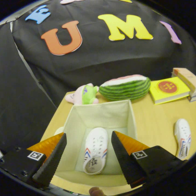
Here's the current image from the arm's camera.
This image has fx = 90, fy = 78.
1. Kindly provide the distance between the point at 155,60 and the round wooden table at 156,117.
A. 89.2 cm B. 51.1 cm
B. 51.1 cm
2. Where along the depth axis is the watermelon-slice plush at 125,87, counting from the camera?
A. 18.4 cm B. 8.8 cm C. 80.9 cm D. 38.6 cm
D. 38.6 cm
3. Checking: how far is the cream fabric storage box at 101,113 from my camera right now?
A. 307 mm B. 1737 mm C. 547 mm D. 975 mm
A. 307 mm
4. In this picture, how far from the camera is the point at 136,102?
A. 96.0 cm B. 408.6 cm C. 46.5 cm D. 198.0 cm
C. 46.5 cm
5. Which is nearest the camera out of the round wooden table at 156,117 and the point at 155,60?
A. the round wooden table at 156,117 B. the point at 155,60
A. the round wooden table at 156,117
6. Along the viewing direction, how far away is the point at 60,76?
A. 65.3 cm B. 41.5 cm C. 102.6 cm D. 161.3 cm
A. 65.3 cm
